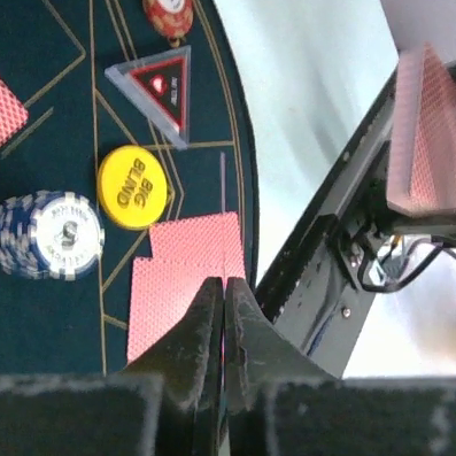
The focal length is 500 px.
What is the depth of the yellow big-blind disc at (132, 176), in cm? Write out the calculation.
Real size ≈ 5.2 cm
Opposite edges: (132, 145), (132, 230)
Apparent size = 230 − 145 = 85 px
Depth = focal length × real size / apparent size = 500 × 5.2 / 85 = 30.6 cm
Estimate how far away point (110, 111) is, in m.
0.302
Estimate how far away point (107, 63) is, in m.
0.303
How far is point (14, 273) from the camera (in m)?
0.248
